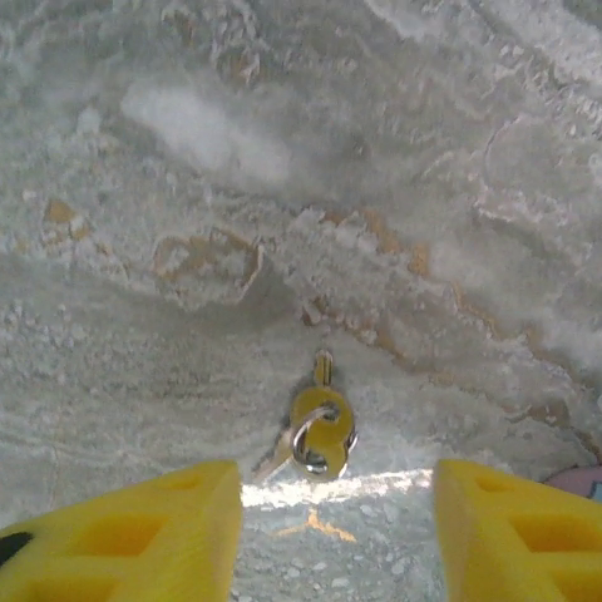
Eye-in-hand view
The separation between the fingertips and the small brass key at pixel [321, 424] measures 0.021 meters.
